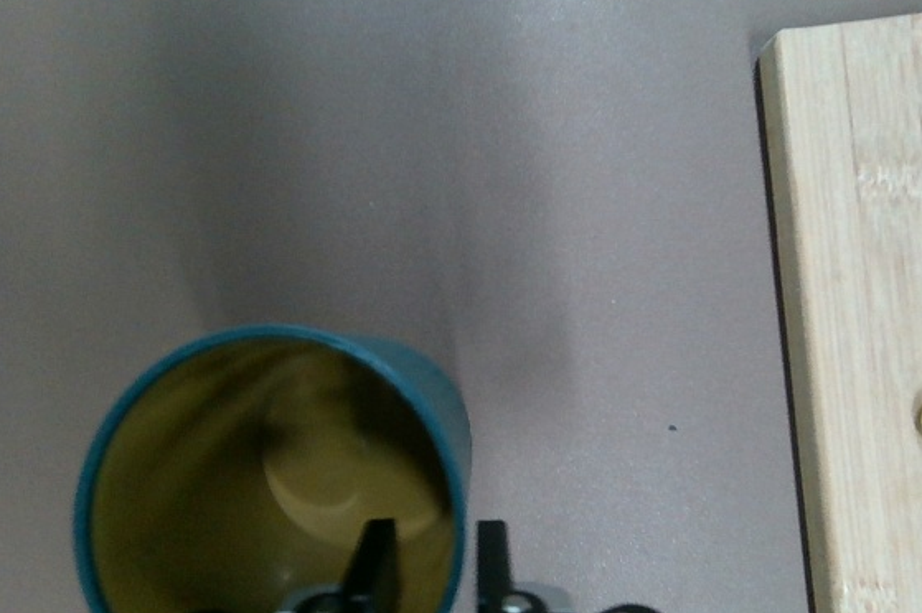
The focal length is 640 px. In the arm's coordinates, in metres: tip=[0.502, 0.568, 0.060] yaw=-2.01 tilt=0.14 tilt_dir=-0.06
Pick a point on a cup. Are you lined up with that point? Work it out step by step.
Cup: pixel (263, 485)
Spot straight below the gripper: (446, 520)
Offset right in the picture ≈ -0.061 m
Offset up in the picture ≈ 0.007 m
Picture right, in the arm's axes = (cos(yaw), sin(yaw)) = (cos(-2.01), sin(-2.01)) = (-0.425, -0.905)
Picture up, in the arm's axes = (-sin(yaw), cos(yaw)) = (0.905, -0.425)
Move = offset right × picture right + offset up × picture up = -0.061 × (-0.425, -0.905) + 0.007 × (0.905, -0.425) = (0.032, 0.052) m
New position = tip + move = (0.502, 0.568) + (0.032, 0.052) = (0.534, 0.620) m
Distance to move = √(0.032² + 0.052²) = 0.061 m
Lined up (within 0.02 m)? 0.061 ≥ 0.02, so no
